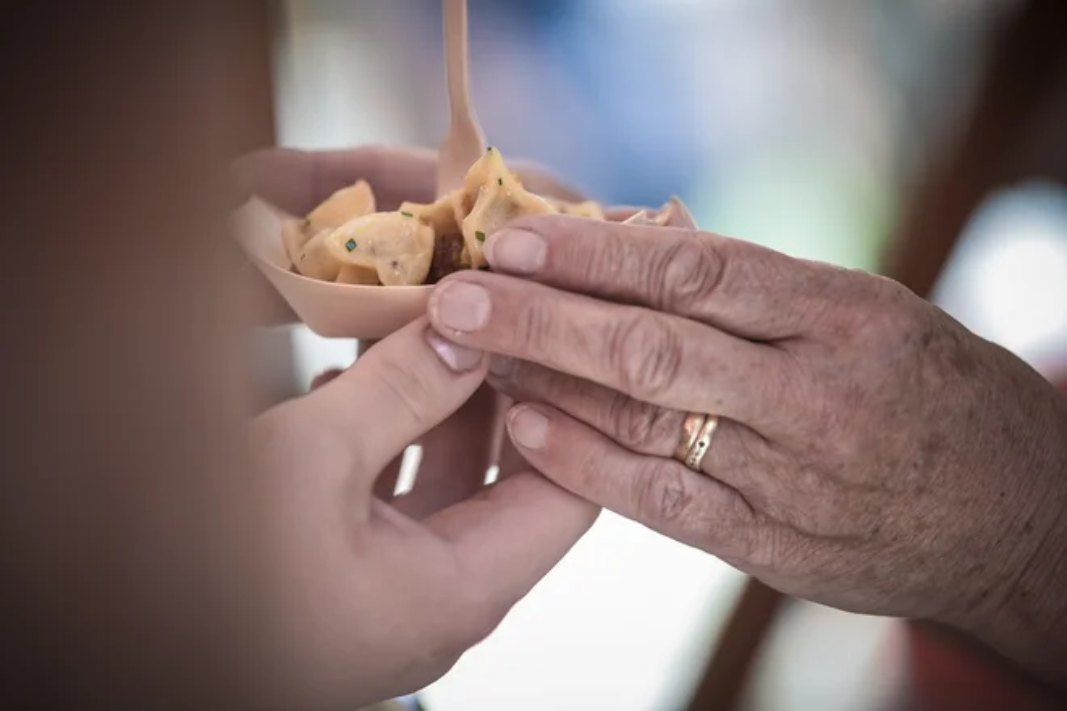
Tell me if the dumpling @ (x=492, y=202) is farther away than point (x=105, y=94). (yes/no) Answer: yes
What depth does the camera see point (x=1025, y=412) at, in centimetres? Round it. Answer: approximately 25 centimetres
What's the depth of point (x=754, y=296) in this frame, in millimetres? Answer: approximately 226 millimetres
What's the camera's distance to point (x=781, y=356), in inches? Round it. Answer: approximately 9 inches
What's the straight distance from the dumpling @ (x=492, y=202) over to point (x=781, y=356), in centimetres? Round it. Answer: approximately 8 centimetres
